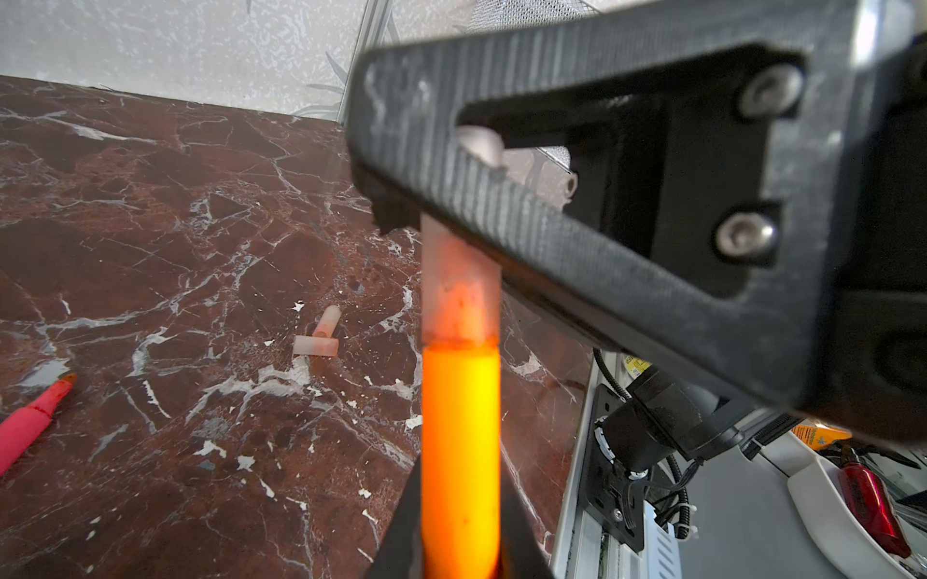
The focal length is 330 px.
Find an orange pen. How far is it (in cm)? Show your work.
Pixel: (474, 523)
Endpoints: (422, 396), (500, 396)
Apparent size = 500 − 422 = 78 px
Real size ≈ 1.4 cm
Depth = focal length × real size / apparent size = 330 × 1.4 / 78 = 5.9 cm
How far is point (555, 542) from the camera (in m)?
0.28
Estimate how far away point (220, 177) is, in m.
0.40
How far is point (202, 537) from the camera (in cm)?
18.0
